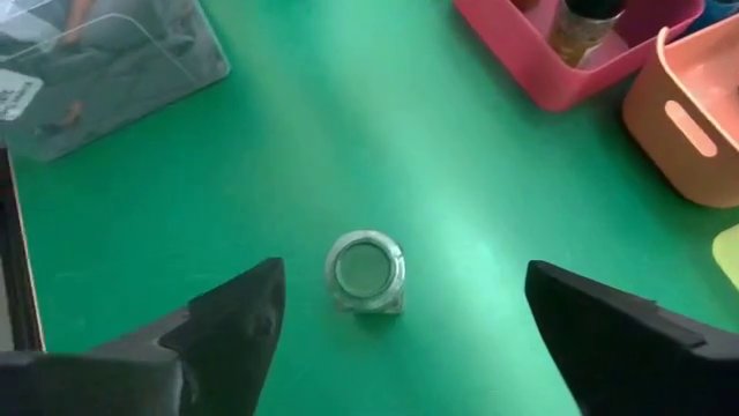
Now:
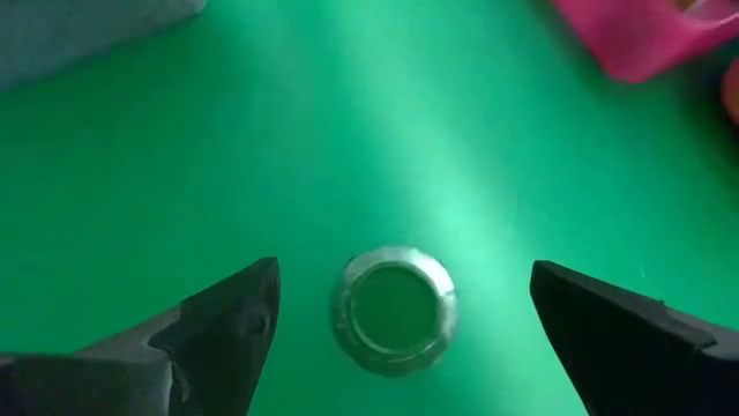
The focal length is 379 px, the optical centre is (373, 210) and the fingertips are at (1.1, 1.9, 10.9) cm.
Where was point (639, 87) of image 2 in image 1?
[561, 115]
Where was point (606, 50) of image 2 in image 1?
[533, 89]
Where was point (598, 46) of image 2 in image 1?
[528, 86]
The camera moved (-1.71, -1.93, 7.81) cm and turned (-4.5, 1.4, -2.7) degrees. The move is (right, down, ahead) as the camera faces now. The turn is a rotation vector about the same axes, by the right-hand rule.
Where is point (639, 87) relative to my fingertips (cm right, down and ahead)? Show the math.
Same point in image 1: (561, 115)
Lens distortion: small
With the camera's turn undone = (561, 115) rotated by (4.5, -1.4, 2.7) degrees = (559, 93)
Shift in x = 559 − 639 = -80 px
Pixels from centre = 559 − 373 = 186 px
Depth = (focal length × move right − pixels from centre × move ahead) ÷ shift = (379 × (-1.71) − 186 × 7.81) ÷ (-80) = (-648.09 − 1452.66) ÷ (-80) = -2100.75 ÷ (-80) = 26.3 cm
Right of the camera ≈ 18.7 cm
Down from the camera ≈ -8.6 cm
Offset = (right, down, depth) − fingertips = (18.7, -8.6, 26.3) − (1.1, 1.9, 10.9) = (17.6, -10.5, 15.4) cm
Would closing now pinch that exact spot? no
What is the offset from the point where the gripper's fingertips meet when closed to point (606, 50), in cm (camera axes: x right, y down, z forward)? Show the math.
Same point in image 1: (533, 89)
Lens distortion: small
With the camera's turn undone = (533, 89) rotated by (4.5, -1.4, 2.7) degrees = (533, 64)
Shift in x = 533 − 606 = -73 px
Pixels from centre = 533 − 373 = 160 px
Depth = (focal length × move right − pixels from centre × move ahead) ÷ shift = (379 × (-1.71) − 160 × 7.81) ÷ (-73) = (-648.09 − 1249.6) ÷ (-73) = -1897.69 ÷ (-73) = 26.0 cm
Right of the camera ≈ 16.2 cm
Down from the camera ≈ -11.1 cm
Offset = (right, down, depth) − fingertips = (16.2, -11.1, 26.0) − (1.1, 1.9, 10.9) = (15.1, -13.0, 15.1) cm
Would closing now pinch that exact spot? no
